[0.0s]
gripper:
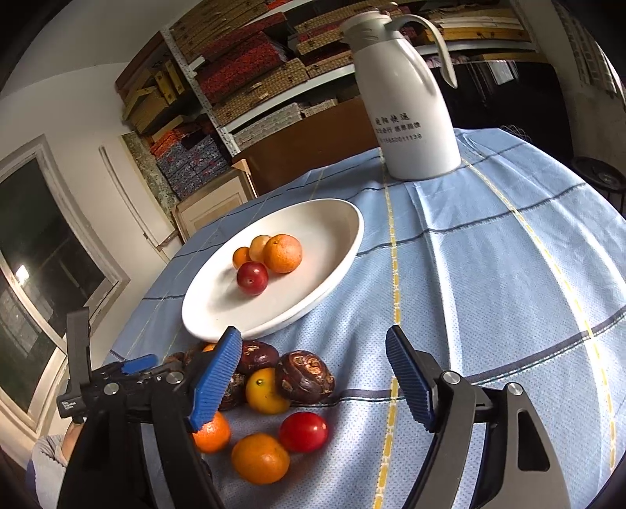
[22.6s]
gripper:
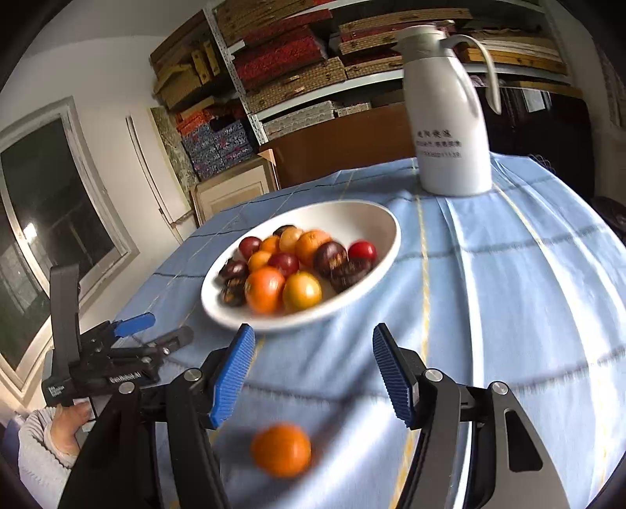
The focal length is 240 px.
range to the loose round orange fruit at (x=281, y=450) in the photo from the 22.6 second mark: 4.3 inches
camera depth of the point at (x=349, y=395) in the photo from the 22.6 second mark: 6.2 inches
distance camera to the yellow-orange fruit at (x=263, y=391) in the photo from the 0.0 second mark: 5.7 inches
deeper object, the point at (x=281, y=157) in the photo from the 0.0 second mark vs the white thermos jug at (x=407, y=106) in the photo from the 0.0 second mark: The point at (x=281, y=157) in the photo from the 0.0 second mark
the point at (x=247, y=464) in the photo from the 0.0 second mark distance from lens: 4.1 inches
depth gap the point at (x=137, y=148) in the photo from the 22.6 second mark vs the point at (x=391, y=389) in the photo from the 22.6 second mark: 38.1 inches
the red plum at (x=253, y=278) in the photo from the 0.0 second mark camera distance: 10.3 inches
